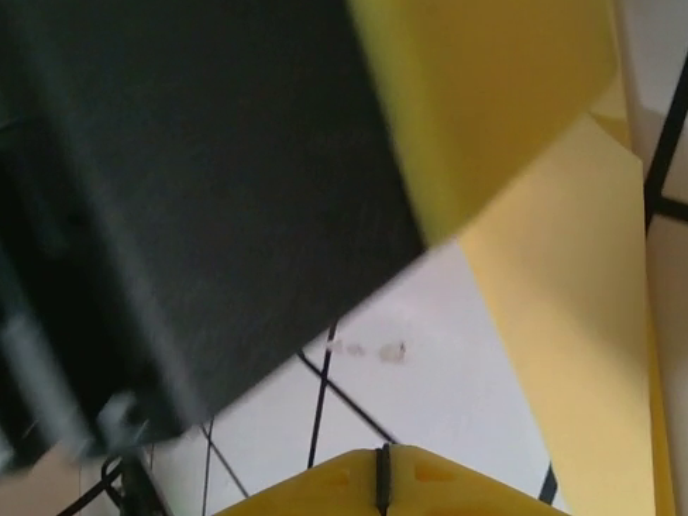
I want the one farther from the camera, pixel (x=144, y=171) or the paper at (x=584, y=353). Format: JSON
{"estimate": "paper at (x=584, y=353)"}
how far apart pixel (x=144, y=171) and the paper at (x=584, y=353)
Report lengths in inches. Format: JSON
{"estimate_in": 4.2}
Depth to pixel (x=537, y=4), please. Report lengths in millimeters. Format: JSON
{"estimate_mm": 63}
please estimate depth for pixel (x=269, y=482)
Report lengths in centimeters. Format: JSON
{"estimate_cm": 26.6}
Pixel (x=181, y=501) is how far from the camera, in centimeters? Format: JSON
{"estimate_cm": 38.1}
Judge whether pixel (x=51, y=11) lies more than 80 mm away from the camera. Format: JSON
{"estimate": false}
